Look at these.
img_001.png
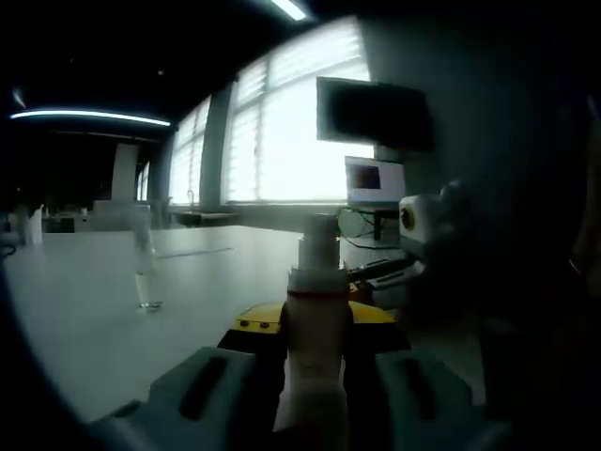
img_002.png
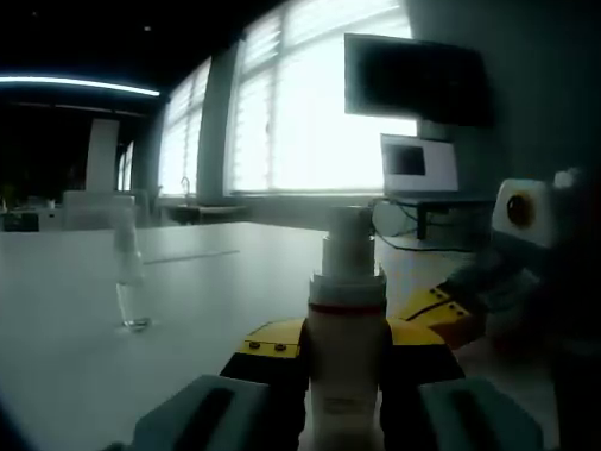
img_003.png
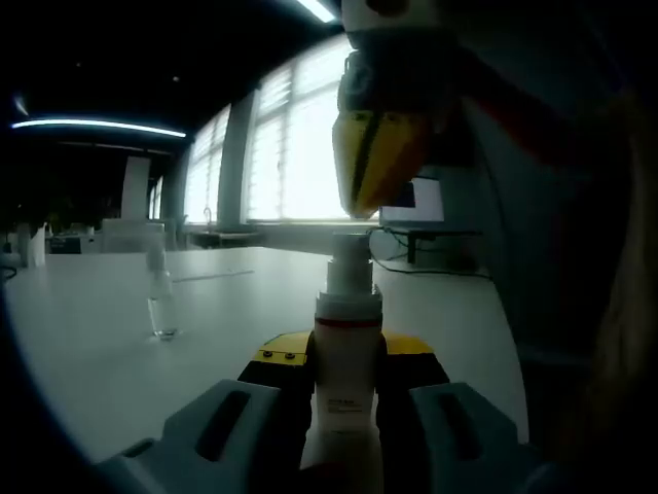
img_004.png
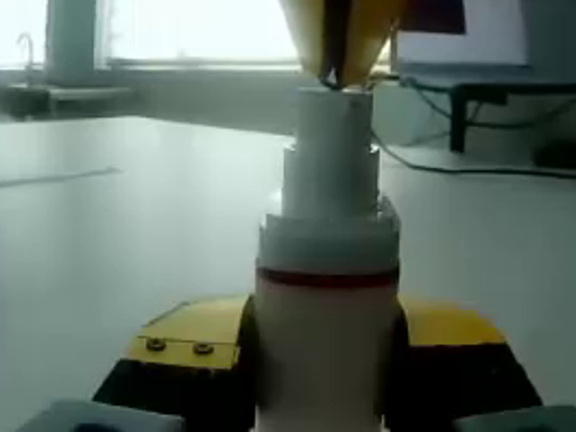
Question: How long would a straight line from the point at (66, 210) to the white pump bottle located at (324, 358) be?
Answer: 359 mm

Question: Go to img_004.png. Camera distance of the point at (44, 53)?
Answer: 2448 mm

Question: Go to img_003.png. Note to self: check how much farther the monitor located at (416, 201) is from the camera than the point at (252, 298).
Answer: 616 mm

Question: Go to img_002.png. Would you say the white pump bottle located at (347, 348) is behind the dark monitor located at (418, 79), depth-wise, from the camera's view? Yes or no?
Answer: No

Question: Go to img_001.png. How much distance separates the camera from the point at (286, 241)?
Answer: 739 mm

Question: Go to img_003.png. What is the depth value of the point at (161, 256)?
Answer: 172 mm

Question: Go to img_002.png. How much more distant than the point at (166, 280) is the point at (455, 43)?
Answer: 483 mm

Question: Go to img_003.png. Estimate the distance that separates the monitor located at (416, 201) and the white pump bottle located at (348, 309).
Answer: 971 mm

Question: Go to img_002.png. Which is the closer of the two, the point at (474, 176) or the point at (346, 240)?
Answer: The point at (346, 240)

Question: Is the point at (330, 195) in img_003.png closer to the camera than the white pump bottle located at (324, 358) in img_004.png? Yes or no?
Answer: No

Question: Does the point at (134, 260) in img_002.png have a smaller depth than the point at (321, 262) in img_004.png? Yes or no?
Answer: No

